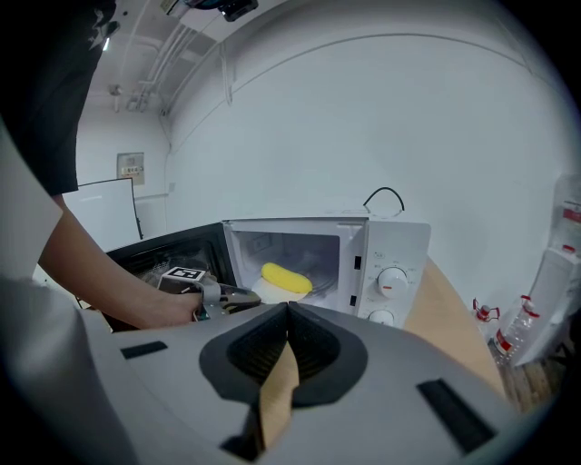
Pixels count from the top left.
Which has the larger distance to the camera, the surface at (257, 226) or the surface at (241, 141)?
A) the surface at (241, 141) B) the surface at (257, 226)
A) the surface at (241, 141)
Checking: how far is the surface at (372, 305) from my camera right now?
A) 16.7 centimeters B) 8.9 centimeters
A) 16.7 centimeters
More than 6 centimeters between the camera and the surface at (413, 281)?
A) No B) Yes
B) Yes
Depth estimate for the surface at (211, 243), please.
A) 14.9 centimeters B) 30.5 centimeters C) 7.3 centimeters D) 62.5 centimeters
B) 30.5 centimeters
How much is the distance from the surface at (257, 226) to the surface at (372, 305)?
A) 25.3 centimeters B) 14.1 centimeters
A) 25.3 centimeters
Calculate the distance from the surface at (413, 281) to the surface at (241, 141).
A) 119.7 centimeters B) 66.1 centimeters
A) 119.7 centimeters
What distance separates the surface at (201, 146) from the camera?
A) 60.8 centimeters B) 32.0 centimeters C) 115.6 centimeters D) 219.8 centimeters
C) 115.6 centimeters
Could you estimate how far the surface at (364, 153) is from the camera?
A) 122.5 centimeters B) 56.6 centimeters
B) 56.6 centimeters
